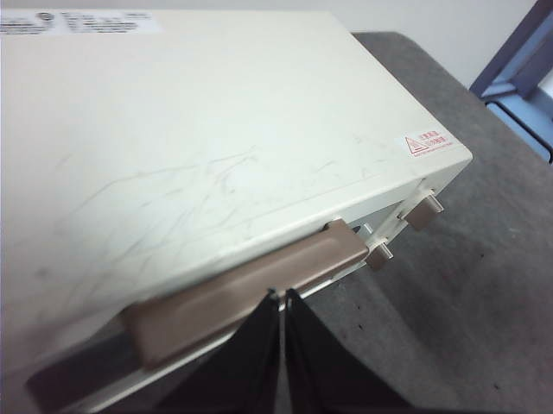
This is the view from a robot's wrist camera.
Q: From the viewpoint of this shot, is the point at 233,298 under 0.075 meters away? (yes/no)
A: no
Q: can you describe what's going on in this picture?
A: the camera is looking down at a large white object with a flat top, with a long brown piece and a couple of small brown parts under its front edge. the floor around it is dark grey, and there's something blue in the top right corner. a dark gripper pokes in at the bottom.
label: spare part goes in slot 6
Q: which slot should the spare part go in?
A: it should go in slot 6.
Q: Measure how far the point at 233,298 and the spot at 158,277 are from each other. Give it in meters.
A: 0.038
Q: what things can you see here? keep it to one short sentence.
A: a white flat-topped object with stickers, a long brown piece, small brown parts, a grey floor, something blue and a dark gripper.
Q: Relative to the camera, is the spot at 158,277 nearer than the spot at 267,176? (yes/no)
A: yes
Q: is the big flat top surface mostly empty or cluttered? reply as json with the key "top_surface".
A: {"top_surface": "mostly empty"}
